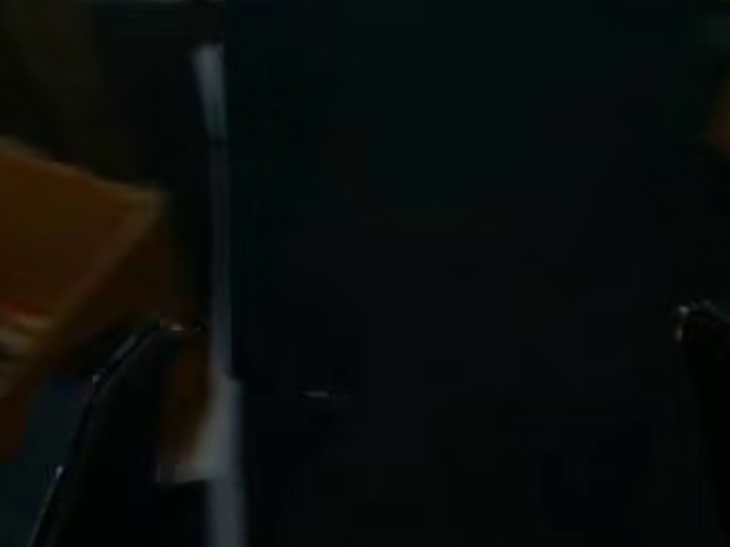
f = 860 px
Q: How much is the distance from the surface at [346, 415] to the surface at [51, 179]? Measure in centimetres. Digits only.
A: 52
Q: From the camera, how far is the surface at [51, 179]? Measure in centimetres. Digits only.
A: 46
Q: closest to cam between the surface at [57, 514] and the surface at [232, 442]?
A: surface at [57, 514]
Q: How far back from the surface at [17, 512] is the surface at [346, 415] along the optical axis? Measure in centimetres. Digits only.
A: 85
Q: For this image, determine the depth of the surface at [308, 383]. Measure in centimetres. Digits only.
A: 95
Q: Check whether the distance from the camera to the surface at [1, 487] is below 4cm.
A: no
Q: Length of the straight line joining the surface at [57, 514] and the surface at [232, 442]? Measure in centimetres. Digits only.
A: 87
